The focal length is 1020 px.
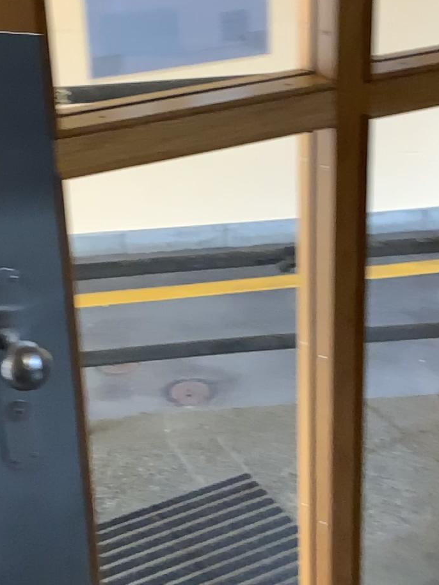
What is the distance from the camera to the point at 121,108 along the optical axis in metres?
1.03

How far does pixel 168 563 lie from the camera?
2.24m

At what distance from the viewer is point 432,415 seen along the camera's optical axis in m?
2.77

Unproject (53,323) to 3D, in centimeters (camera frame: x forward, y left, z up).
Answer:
(104, 17, -3)

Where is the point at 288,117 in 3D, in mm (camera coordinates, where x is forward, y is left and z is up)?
(1099, -75, 189)

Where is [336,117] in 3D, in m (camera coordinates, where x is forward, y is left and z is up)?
(1.13, -0.13, 0.20)

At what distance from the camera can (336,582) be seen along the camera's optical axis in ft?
4.70

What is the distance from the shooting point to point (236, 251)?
8.44 feet

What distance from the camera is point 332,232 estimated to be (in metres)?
1.21

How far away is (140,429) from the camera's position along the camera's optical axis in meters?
2.79

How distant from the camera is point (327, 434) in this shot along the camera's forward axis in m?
1.32

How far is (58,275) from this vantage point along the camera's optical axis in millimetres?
1038
